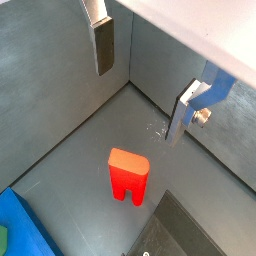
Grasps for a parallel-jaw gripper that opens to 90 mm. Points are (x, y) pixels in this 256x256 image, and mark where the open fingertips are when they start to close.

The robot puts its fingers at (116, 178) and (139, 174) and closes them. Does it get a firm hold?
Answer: No

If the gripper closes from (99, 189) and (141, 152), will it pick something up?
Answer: Yes

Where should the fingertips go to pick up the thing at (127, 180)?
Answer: [[126, 202], [130, 150]]

